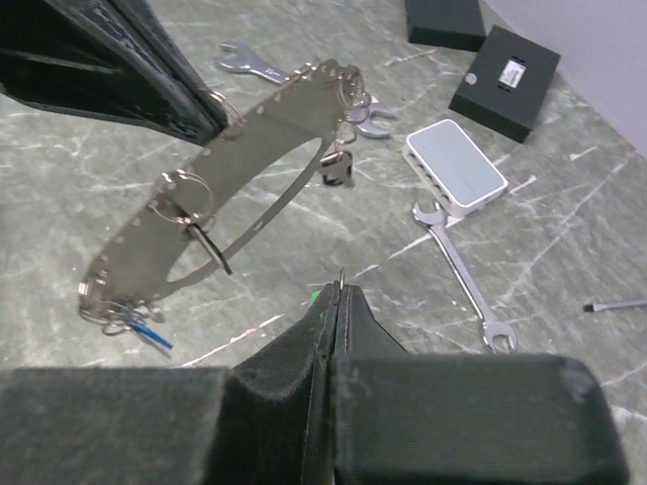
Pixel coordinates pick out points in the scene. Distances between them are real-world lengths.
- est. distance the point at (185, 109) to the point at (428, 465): 16.5cm.
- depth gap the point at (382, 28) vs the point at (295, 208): 14.0cm.
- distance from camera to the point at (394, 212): 44.7cm.
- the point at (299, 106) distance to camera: 20.0cm.
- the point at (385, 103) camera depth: 51.7cm.
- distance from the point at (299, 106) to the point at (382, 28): 45.1cm.
